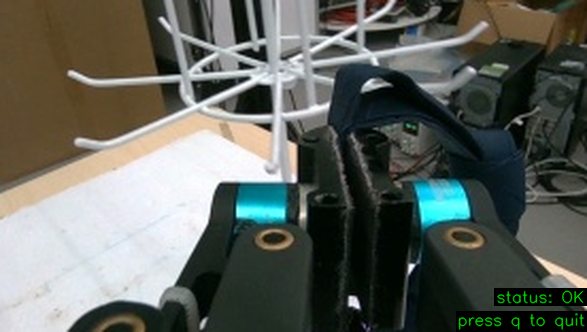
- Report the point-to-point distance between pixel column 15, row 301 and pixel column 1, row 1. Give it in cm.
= 155.9
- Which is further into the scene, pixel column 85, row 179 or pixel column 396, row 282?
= pixel column 85, row 179
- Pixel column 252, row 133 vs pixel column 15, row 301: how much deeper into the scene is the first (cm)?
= 25.4
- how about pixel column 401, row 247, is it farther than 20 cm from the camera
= no
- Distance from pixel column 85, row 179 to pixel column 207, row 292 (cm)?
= 54.5
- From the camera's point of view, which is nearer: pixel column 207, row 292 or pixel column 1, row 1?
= pixel column 207, row 292
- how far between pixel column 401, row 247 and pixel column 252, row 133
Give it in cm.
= 57.2
